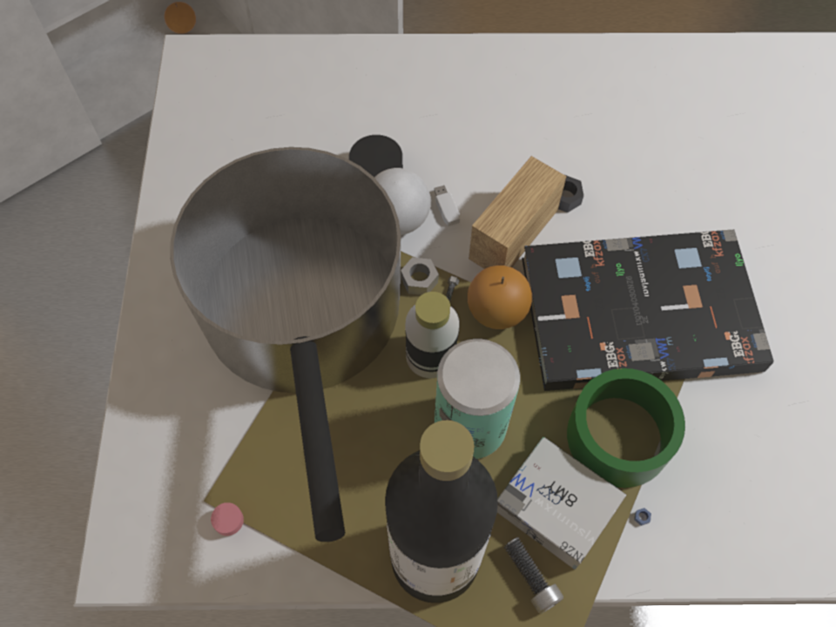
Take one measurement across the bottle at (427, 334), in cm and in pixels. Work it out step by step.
Actual size: about 4.5 cm
Edge pixels: (406, 334), (457, 334)
Apparent size = 457 - 406 = 51 px
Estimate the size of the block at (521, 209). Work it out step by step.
Actual size: about 11.9 cm
Edge pixels: (478, 264), (554, 168)
Apparent size = sqrt((554 - 478)^2 + (264 - 168)^2) = 122 px
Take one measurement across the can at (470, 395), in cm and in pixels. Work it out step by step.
Actual size: about 6.2 cm
Edge pixels: (436, 386), (512, 407)
Apparent size = sqrt((512 - 436)^2 + (407 - 386)^2) = 79 px
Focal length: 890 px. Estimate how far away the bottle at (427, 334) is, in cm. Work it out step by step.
Depth = focal length * actual size / apparent size = 890 * 4.5 / 51 = 78.5 cm
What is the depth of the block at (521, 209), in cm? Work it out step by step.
Depth = focal length * actual size / apparent size = 890 * 11.9 / 122 = 86.8 cm
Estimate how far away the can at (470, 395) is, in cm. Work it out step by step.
Depth = focal length * actual size / apparent size = 890 * 6.2 / 79 = 69.8 cm
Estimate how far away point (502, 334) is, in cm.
85.8
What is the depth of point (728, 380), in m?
0.840
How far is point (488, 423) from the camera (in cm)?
71.6
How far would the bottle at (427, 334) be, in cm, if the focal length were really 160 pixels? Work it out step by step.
Depth = focal length * actual size / apparent size = 160 * 4.5 / 51 = 14.1 cm
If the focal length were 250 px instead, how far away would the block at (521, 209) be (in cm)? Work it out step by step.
Depth = focal length * actual size / apparent size = 250 * 11.9 / 122 = 24.4 cm
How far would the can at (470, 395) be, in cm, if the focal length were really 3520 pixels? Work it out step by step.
Depth = focal length * actual size / apparent size = 3520 * 6.2 / 79 = 276.3 cm
